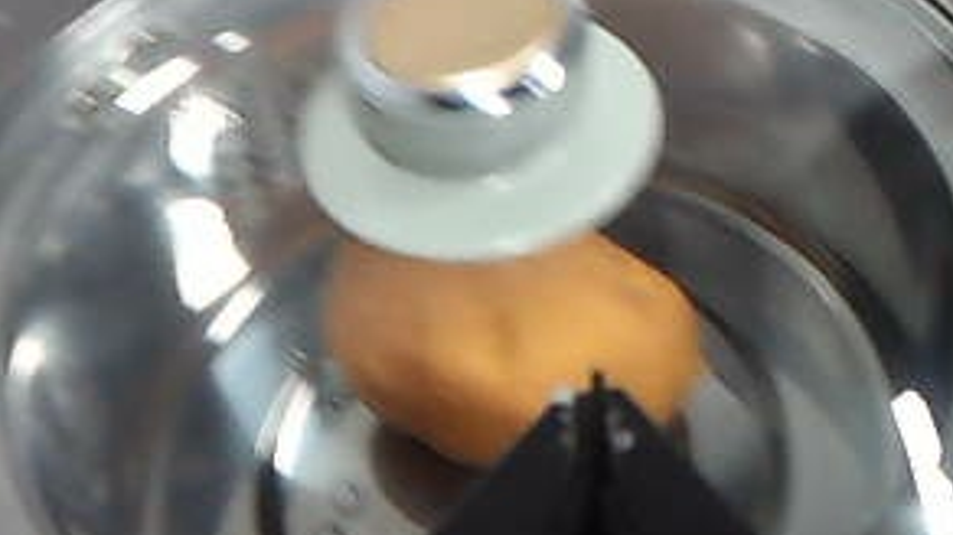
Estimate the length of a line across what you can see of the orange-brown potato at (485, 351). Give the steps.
Actual size ≈ 8.9 cm
Endpoints: (338, 356), (700, 346)
Apparent size = sqrt((700 - 338)^2 + (356 - 346)^2) = 362 px
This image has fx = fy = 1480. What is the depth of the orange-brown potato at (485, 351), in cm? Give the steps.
Depth = focal length * actual size / apparent size = 1480 * 8.9 / 362 = 36.4 cm
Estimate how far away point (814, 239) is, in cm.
40.4
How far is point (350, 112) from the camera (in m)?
0.294
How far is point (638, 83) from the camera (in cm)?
29.3
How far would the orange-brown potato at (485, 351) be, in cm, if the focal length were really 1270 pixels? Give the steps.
Depth = focal length * actual size / apparent size = 1270 * 8.9 / 362 = 31.2 cm
